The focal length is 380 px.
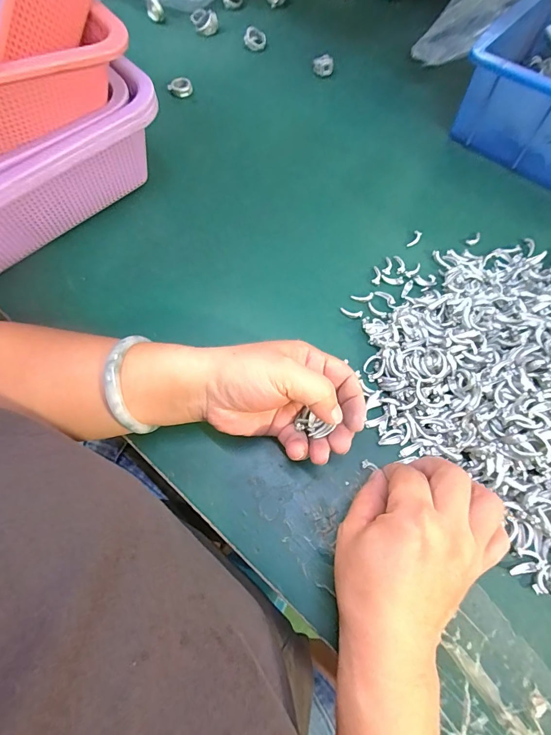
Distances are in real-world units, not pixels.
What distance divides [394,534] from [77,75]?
37.3 centimetres

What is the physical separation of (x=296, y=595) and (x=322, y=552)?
3.2 cm

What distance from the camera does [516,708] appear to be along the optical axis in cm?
22.3

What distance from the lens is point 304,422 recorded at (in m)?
0.266

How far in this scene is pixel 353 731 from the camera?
0.183 m

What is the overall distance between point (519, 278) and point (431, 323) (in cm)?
9.6

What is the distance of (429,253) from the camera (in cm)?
35.7

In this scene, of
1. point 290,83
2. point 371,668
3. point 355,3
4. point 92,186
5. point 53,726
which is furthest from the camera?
point 355,3

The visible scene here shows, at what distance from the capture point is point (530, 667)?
231 millimetres

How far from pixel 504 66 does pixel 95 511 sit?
48.5 centimetres

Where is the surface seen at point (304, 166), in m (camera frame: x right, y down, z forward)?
(0.033, -0.223, 0.417)

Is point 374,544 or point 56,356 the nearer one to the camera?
point 374,544

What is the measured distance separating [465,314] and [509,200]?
178mm

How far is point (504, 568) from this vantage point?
252 mm

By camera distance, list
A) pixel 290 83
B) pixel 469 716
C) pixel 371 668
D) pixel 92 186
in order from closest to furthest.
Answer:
pixel 371 668 < pixel 469 716 < pixel 92 186 < pixel 290 83

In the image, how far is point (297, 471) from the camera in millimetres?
281

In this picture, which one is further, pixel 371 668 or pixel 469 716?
pixel 469 716

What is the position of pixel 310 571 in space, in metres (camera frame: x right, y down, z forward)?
(0.023, 0.138, 0.254)

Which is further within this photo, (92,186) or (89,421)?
(92,186)

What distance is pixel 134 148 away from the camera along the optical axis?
0.333m

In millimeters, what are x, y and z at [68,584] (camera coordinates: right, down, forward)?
(-81, 85, 147)

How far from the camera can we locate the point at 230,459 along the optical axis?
0.929ft

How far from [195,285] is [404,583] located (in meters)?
0.282
